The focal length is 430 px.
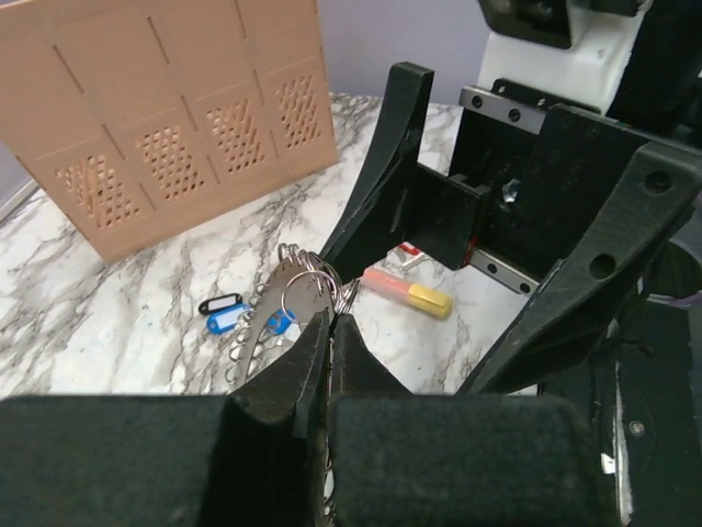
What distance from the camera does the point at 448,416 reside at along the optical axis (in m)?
0.033

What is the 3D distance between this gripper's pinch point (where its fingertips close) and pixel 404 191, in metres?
0.100

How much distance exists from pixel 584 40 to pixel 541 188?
0.057m

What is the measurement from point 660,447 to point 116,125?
22.43 inches

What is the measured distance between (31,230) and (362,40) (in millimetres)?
546

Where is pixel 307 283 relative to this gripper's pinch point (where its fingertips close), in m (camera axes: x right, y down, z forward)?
(-0.013, -0.013, 0.030)

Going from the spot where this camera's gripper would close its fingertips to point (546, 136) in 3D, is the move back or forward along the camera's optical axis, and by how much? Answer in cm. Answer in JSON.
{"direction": "forward", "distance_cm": 2.5}

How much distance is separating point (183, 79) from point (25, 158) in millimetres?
164

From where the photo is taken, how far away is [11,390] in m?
0.431

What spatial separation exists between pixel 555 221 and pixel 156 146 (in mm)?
417

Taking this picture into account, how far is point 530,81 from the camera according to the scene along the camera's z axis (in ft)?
0.597

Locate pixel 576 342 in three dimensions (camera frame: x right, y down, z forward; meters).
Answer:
(0.096, 0.032, 0.186)

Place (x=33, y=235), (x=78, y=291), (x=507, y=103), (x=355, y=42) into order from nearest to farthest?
(x=507, y=103)
(x=78, y=291)
(x=33, y=235)
(x=355, y=42)

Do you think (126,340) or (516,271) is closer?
(516,271)

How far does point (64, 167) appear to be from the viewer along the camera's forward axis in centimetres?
42.1

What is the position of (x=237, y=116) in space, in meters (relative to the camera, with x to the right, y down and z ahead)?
(-0.131, -0.170, 0.480)

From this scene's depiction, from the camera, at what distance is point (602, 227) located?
0.494ft

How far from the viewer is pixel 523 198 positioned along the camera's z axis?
0.629 ft

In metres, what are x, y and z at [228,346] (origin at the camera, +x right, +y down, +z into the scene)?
(-0.130, 0.080, 0.442)

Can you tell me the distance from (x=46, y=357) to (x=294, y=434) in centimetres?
50.5

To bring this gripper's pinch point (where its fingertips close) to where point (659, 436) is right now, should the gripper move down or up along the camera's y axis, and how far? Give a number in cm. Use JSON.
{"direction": "down", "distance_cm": 12.1}

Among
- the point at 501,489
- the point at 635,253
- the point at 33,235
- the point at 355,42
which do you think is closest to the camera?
the point at 501,489

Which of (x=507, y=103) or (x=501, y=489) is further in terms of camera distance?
(x=507, y=103)

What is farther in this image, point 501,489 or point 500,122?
point 500,122

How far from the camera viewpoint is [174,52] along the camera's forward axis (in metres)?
0.402

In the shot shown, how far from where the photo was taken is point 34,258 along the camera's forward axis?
541mm

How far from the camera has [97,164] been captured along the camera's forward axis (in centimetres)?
43.5
